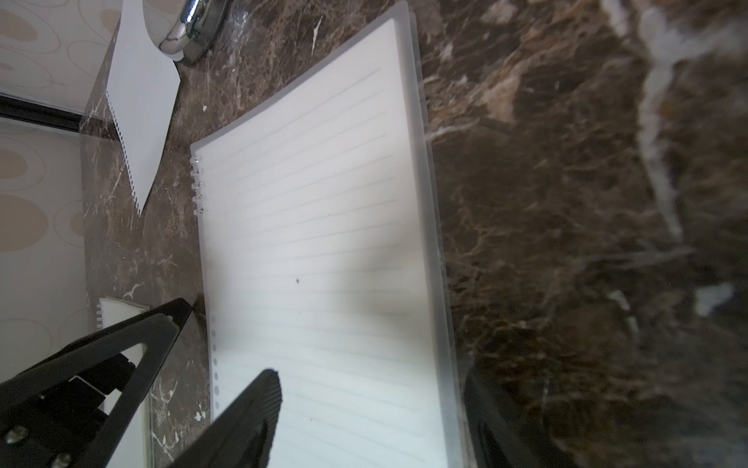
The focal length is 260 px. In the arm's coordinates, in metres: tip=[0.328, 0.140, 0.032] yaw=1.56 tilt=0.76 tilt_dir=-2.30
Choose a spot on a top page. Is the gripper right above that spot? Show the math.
Top page: pixel (316, 222)
Spot straight below the gripper: (404, 358)
Offset right in the image ≈ -0.054 m
Offset up in the image ≈ 0.056 m
Image right, in the arm's axes = (cos(yaw), sin(yaw)) = (cos(1.56), sin(1.56)) = (0.011, 1.000)
Image up, in the arm's axes = (-sin(yaw), cos(yaw)) = (-1.000, 0.011)
Move = offset right · image right + offset up · image up = -0.054 · (0.011, 1.000) + 0.056 · (-1.000, 0.011) = (-0.057, -0.053) m
Goal = tip + move = (0.328, 0.140) + (-0.057, -0.053) = (0.271, 0.087) m
Distance to move = √((-0.057)² + (-0.053)²) = 0.078 m
Lined up (within 0.02 m)? 0.078 ≥ 0.02, so no
